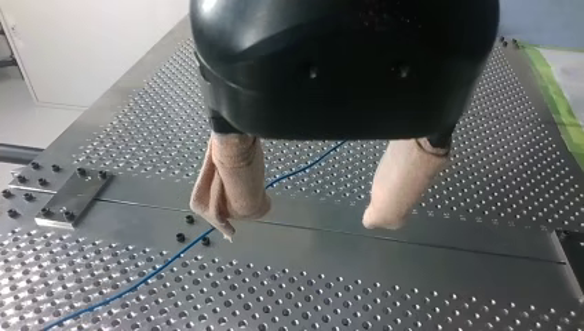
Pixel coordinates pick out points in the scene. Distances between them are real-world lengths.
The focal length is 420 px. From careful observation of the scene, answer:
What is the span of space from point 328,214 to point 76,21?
63.69 inches

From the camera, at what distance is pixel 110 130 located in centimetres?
67.0

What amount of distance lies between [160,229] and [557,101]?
745mm

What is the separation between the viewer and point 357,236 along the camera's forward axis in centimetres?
51.4

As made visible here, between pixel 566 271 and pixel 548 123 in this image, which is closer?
pixel 566 271

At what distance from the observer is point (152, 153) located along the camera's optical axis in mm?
627

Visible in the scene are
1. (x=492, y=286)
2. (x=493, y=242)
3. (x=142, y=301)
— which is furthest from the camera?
(x=493, y=242)

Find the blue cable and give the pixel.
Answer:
[157, 269]

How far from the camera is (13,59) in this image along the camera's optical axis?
213.4 cm

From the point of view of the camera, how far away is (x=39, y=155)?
2.012ft

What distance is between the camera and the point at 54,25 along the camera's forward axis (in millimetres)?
1720

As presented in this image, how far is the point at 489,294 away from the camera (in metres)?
0.454

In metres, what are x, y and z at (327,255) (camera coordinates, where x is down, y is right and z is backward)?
(0.090, 0.035, -0.487)

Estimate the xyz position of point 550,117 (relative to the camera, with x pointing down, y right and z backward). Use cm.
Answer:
(-10.8, 45.1, -74.7)

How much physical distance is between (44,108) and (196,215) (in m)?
1.868

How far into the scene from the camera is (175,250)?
1.593 feet

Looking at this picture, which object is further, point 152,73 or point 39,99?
point 39,99

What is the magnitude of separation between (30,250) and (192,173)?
21.3cm
